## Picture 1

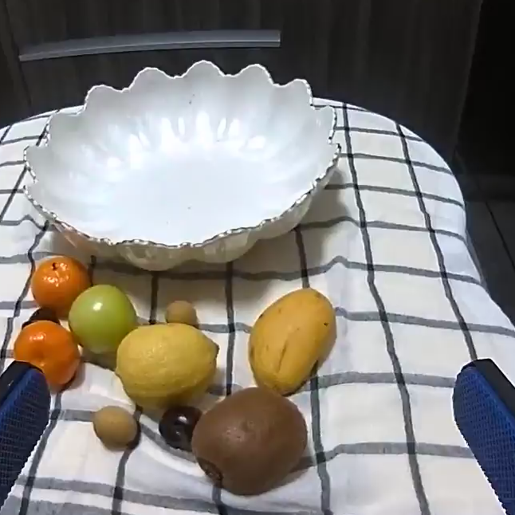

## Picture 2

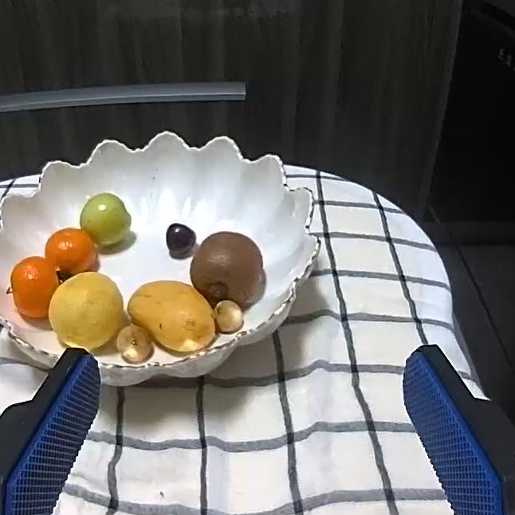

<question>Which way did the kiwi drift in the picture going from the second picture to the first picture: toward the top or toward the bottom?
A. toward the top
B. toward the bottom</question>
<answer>B</answer>
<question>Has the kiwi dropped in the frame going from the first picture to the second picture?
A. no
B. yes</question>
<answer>A</answer>
